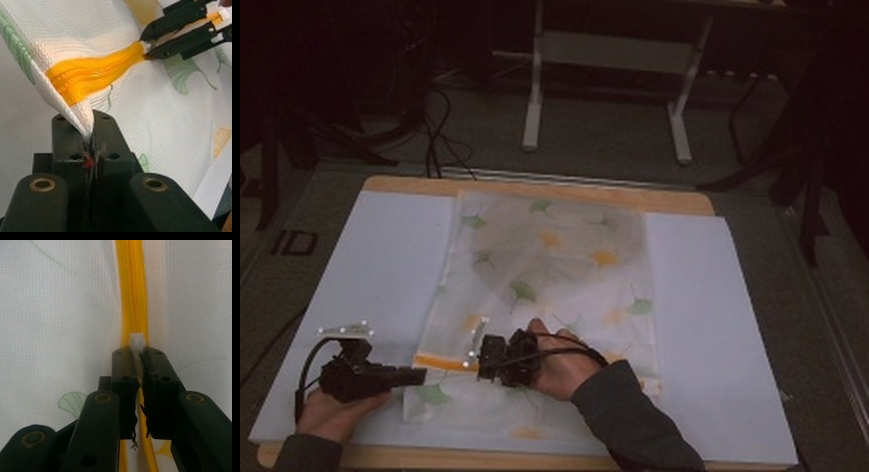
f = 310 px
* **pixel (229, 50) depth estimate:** 14.9 inches
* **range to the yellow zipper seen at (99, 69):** 7.5 inches
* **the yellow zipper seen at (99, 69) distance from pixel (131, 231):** 5.1 inches
